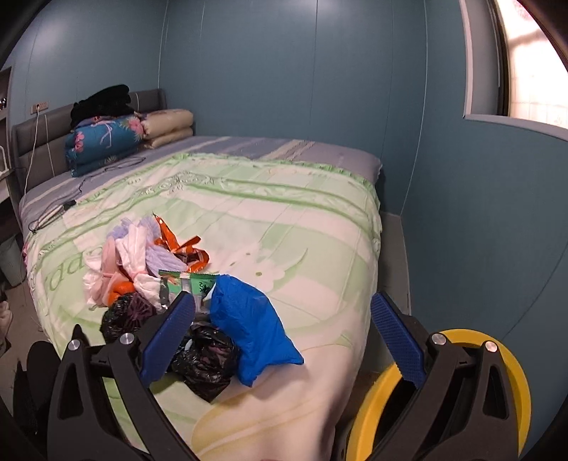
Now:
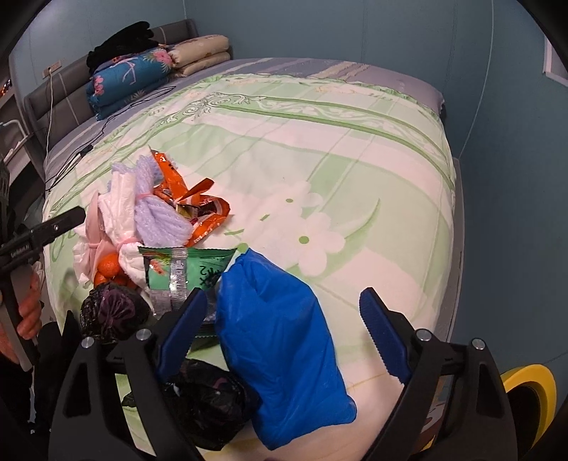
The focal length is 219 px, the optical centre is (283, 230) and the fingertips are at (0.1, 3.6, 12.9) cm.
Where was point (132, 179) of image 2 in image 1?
[144, 231]
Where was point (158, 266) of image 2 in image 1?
[173, 280]
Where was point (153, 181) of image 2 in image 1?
[153, 236]
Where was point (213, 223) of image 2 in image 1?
[198, 267]
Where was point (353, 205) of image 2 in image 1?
[290, 253]
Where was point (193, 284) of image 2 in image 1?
[195, 292]
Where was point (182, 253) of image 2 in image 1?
[186, 276]
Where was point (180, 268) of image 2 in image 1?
[186, 283]
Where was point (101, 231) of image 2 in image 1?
[116, 265]
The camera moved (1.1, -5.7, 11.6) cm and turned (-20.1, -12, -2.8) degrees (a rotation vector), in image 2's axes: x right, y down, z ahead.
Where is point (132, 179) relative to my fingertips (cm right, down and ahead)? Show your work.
In image 1: (144, 231)
Lens distortion: large, but it has little effect on this depth
Without the rotation = (144, 231) rotated by (20.1, 12, 2.8) degrees = (197, 149)
Parallax in x = 197 - 132 = 65 px
Pixels from centre = 197 - 283 = -86 px
Depth = (focal length * move right - pixels from centre * move ahead) / parallax = (219 * 1.1 - (-86) * 11.6) / 65 = (240.9 - (-997.6)) / 65 = 1238.5 / 65 = 19.1 cm
Right of the camera ~ -16.4 cm
Down from the camera ~ -5.5 cm
Offset = (right, down, depth) - fingertips = (-16.4, -5.5, 19.1) - (0.1, 3.6, 12.9) = (-16.5, -9.1, 6.2) cm
Is that point where the fingertips would close? no
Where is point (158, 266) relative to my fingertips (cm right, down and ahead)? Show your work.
In image 1: (173, 280)
Lens distortion: large, but it has little effect on this depth
Without the rotation = (173, 280) rotated by (20.1, 12, 2.8) degrees = (227, 197)
Parallax in x = 227 - 158 = 69 px
Pixels from centre = 227 - 283 = -56 px
Depth = (focal length * move right - pixels from centre * move ahead) / parallax = (219 * 1.1 - (-56) * 11.6) / 69 = (240.9 - (-649.6)) / 69 = 890.5 / 69 = 12.9 cm
Right of the camera ~ -8.5 cm
Down from the camera ~ 2.5 cm
Offset = (right, down, depth) - fingertips = (-8.5, 2.5, 12.9) - (0.1, 3.6, 12.9) = (-8.6, -1.1, 0.0) cm
Is that point where the fingertips would close? no
